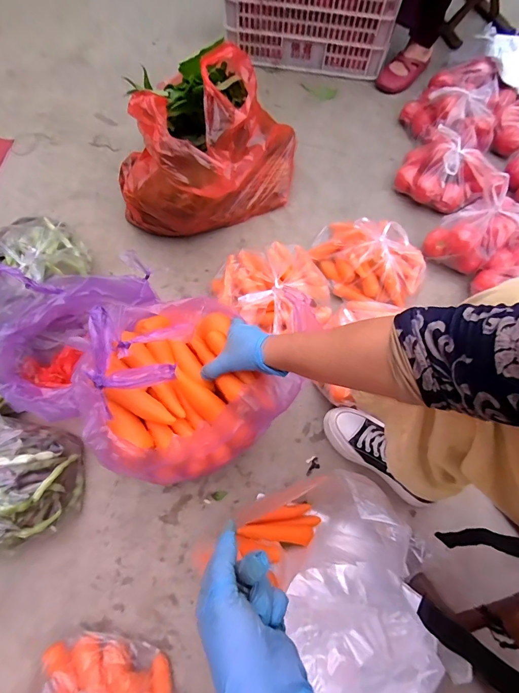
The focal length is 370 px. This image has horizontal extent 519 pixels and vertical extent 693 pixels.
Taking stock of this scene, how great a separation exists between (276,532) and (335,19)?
1299 millimetres

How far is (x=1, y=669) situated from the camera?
0.64 m

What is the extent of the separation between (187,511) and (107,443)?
1.127 feet

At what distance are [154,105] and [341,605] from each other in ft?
3.18

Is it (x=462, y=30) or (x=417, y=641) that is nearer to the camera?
(x=417, y=641)

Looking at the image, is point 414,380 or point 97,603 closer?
point 414,380

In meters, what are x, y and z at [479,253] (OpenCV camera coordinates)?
(0.497, -0.210, 0.840)

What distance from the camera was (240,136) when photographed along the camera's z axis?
874 mm

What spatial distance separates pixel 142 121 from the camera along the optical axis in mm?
766

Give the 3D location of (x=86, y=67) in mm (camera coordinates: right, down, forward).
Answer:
(-530, -854, 1137)

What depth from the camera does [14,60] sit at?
1.18m

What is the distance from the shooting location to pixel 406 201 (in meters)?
0.98

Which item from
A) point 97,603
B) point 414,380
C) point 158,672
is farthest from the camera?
point 97,603

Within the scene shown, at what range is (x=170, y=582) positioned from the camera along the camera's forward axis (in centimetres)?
67.5

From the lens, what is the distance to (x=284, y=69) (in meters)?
1.17

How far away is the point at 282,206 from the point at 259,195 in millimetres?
66

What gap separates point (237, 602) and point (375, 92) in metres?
1.35

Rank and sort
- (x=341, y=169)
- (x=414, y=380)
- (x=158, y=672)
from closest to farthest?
(x=414, y=380)
(x=158, y=672)
(x=341, y=169)

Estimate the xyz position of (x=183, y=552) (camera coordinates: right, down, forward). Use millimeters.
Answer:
(-141, 383, 692)

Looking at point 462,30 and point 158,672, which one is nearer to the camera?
point 158,672

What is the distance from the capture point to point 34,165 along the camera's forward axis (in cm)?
103.0

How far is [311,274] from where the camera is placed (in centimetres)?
82.2

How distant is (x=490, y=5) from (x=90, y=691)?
1941mm
